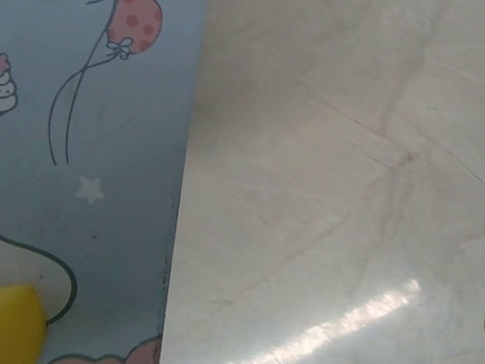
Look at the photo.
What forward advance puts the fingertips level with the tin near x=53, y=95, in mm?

31

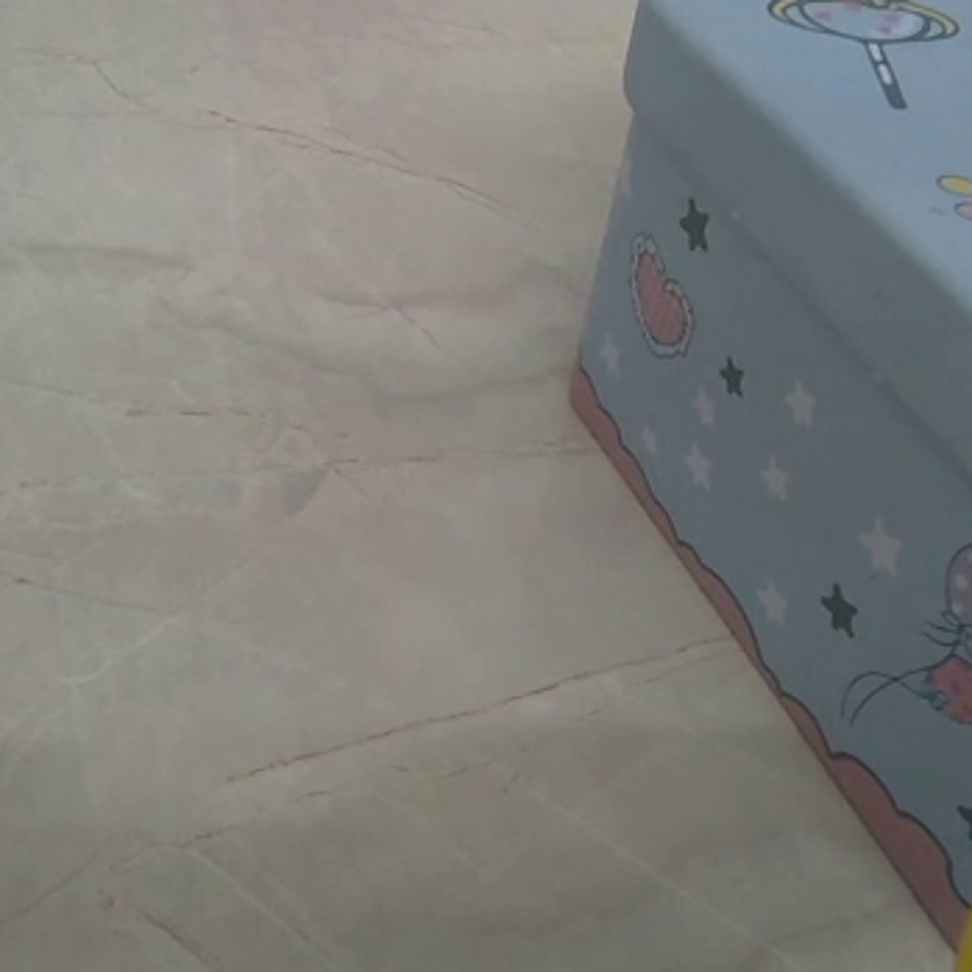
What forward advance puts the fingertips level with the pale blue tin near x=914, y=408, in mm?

43

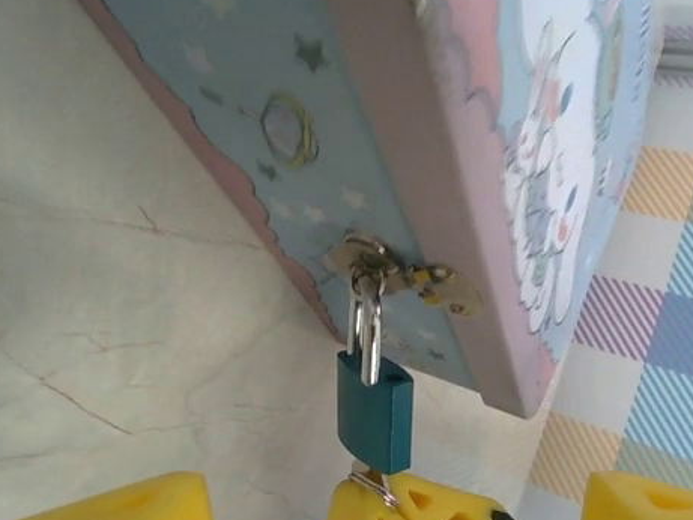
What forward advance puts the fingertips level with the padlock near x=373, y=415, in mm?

46

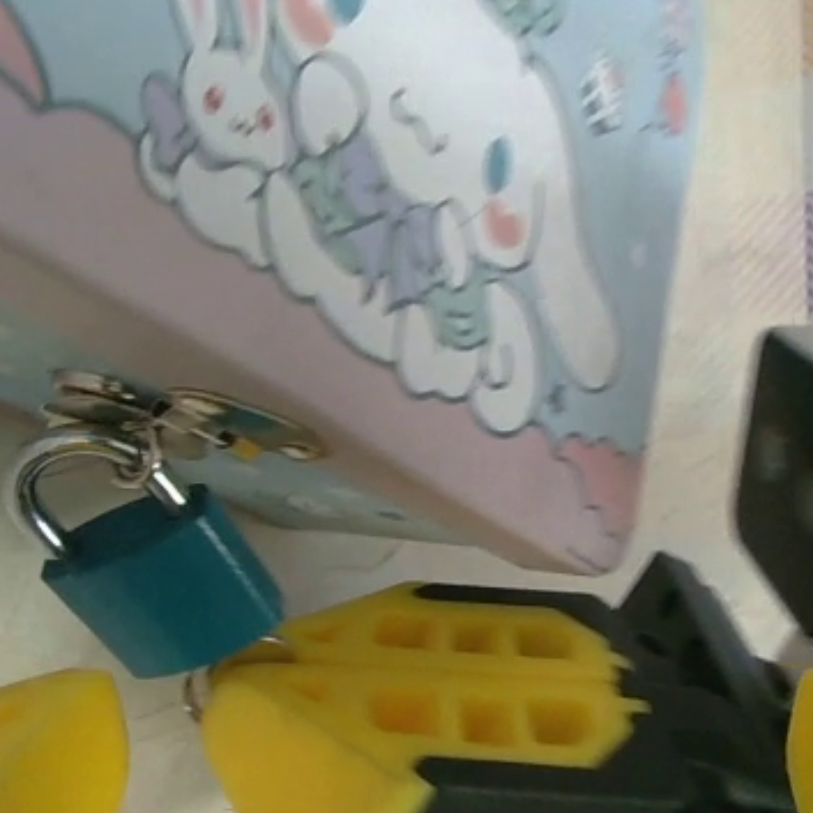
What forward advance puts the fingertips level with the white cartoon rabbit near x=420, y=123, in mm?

47

